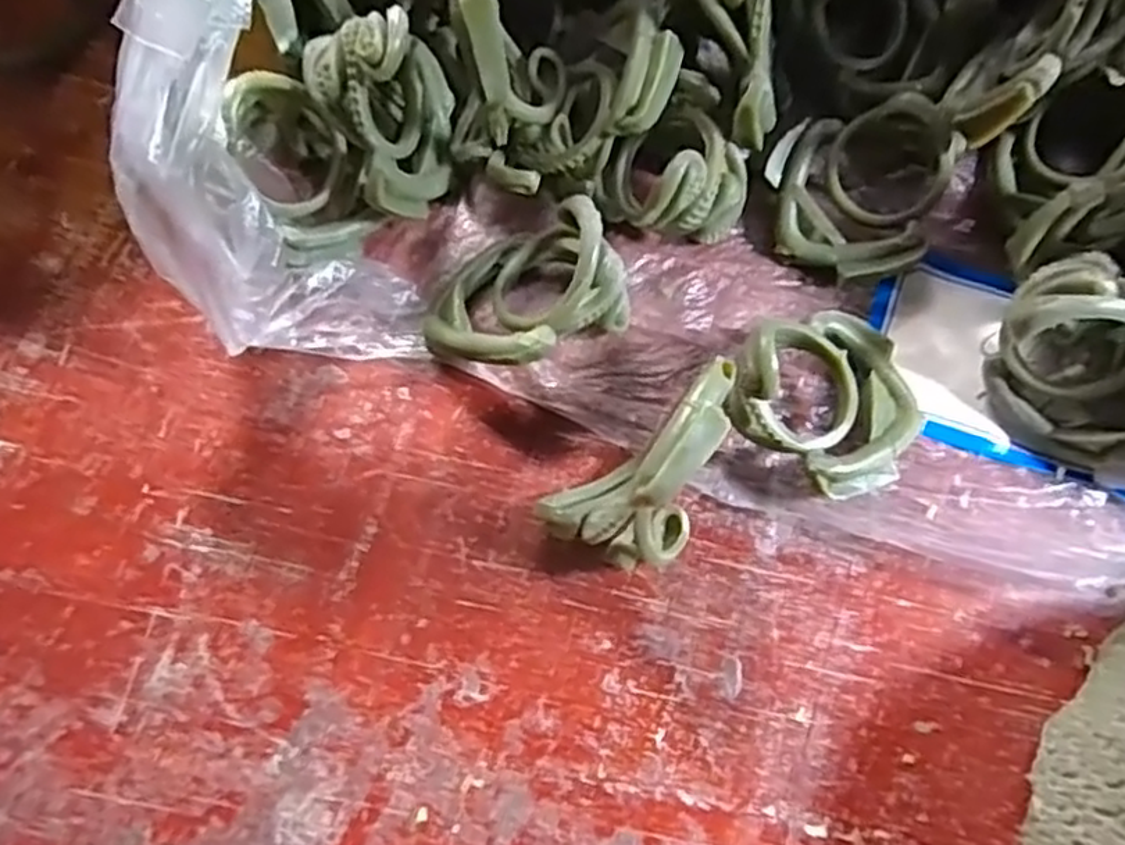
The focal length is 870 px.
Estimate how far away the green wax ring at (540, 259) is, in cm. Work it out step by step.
Edges: (427, 347), (619, 256)
Physical size ≈ 3.9 cm
Apparent size = √((619 - 427)² + (347 - 256)²) = 212 px
Depth = focal length × physical size / apparent size = 870 × 3.9 / 212 = 16.0 cm
